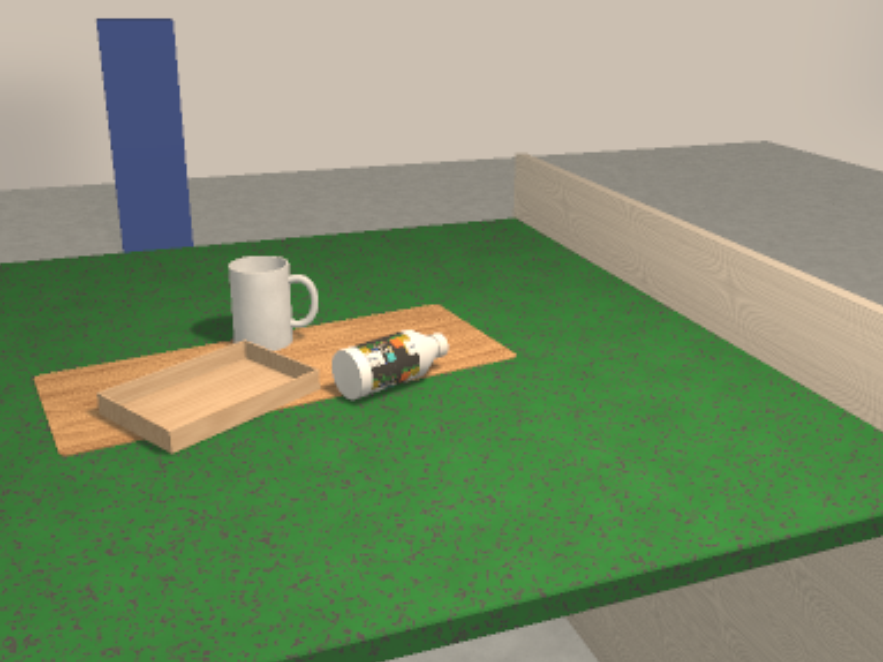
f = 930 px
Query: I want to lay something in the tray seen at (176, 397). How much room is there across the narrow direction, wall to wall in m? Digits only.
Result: 0.132
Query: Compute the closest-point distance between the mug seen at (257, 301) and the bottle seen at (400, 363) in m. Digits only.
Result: 0.133
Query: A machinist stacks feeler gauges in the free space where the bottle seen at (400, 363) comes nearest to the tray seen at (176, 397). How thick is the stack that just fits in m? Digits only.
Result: 0.015
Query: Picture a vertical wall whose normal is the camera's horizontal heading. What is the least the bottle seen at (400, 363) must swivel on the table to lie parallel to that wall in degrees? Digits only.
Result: 41
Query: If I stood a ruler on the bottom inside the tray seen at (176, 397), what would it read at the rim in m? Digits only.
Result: 0.024
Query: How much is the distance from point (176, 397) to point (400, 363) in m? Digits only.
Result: 0.259
